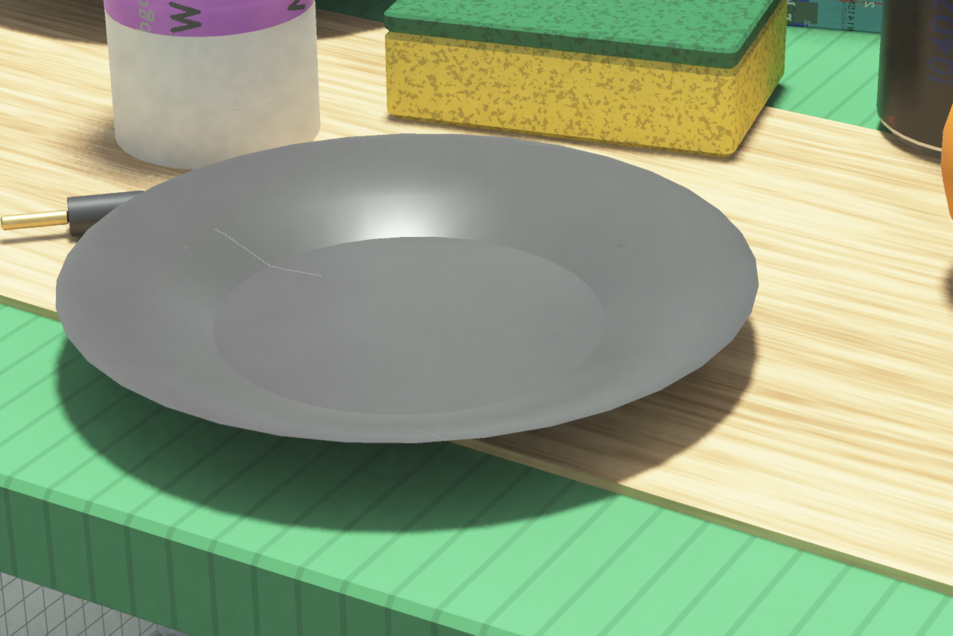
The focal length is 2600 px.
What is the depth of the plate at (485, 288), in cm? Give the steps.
Actual span ~ 16.9 cm
Opposite edges: (56, 288), (758, 288)
Span in the image = 758 - 56 = 702 px
Distance = focal length * actual span / span in the image = 2600 * 16.9 / 702 = 62.6 cm
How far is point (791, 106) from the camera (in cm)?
77.7
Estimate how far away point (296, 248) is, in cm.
67.6
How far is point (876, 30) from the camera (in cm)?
82.9
